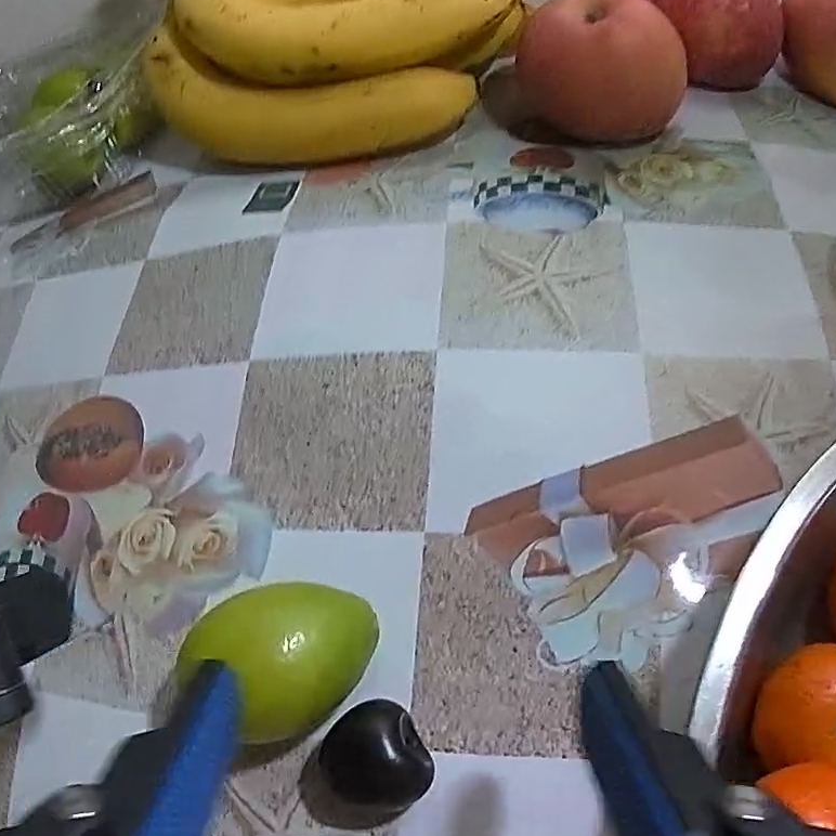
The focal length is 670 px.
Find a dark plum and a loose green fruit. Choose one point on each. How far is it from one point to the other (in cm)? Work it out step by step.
Dark plum: at (375, 760), depth ≈ 15.0 cm
Loose green fruit: at (288, 657), depth ≈ 15.3 cm
Gap across the image ≈ 3.2 cm
Depth gap = 15.3 - 15.0 = 0.3 cm
Straight-line distance = √(gap across the image² + depth gap²) = √(3.2² + 0.3²) = 3.2 cm
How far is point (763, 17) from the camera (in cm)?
21.1
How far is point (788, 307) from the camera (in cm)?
19.6
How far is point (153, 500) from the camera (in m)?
0.216
